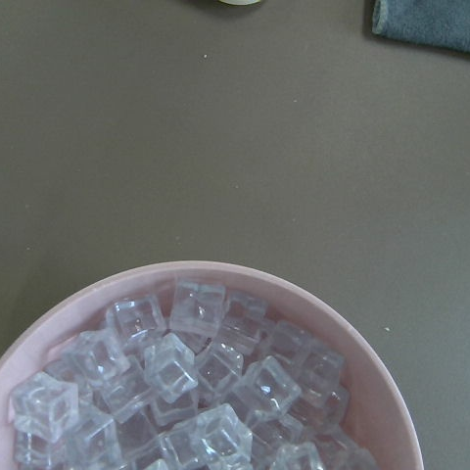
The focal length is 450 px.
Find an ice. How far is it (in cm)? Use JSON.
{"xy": [44, 401], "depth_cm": 21.2}
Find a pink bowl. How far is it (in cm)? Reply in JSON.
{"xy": [377, 420], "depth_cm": 21.7}
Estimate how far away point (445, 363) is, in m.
0.31
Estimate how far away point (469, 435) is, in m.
0.30
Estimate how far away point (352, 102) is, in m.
0.33
